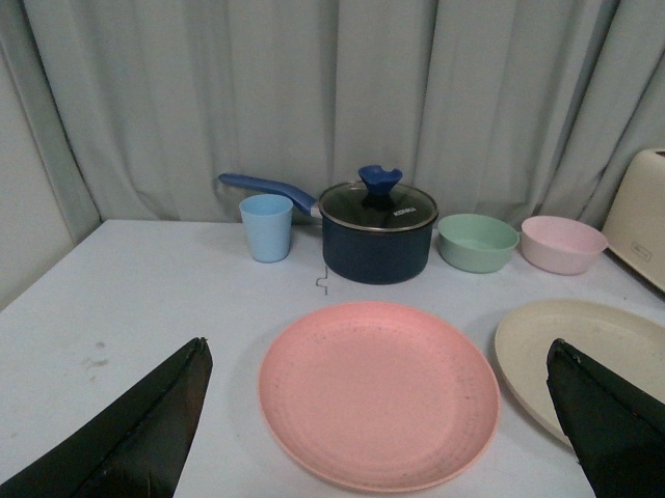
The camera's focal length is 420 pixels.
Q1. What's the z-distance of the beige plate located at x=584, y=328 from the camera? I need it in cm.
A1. That's 48.9cm.

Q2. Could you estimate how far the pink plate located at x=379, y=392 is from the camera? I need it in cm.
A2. 41.8cm, roughly.

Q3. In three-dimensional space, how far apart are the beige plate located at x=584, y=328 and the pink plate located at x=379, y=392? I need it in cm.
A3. Roughly 26.7cm in a straight line.

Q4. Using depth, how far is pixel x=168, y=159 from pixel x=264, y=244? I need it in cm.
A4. Looks like 21.0cm.

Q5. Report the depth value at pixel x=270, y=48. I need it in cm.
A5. Roughly 54.4cm.

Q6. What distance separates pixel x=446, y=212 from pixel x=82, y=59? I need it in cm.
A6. Around 57.6cm, point to point.

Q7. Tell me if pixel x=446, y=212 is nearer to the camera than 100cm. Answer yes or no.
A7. Yes

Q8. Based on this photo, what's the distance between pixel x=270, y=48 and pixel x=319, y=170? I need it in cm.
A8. Somewhere around 18.6cm.

